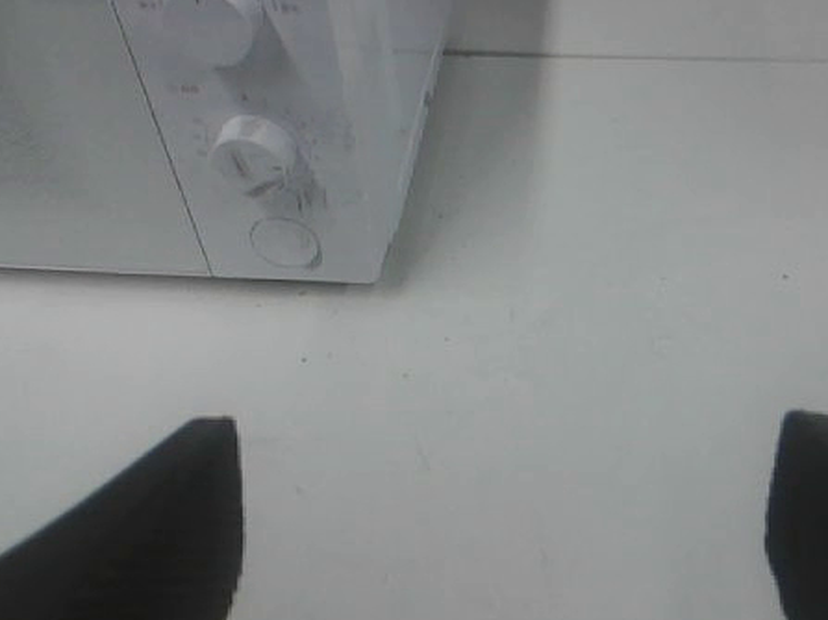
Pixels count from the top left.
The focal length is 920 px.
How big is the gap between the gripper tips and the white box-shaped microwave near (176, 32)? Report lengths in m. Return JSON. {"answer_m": 0.306}
